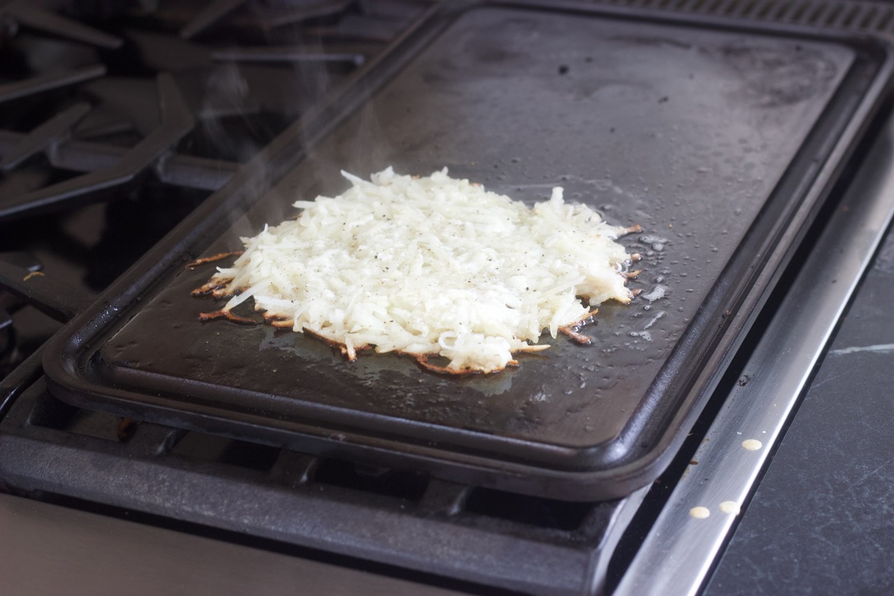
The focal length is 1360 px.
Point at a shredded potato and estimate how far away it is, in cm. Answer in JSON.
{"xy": [429, 271], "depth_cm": 57.2}
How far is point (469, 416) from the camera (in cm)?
50.4
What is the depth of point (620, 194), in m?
0.63
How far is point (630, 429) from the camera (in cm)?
49.6
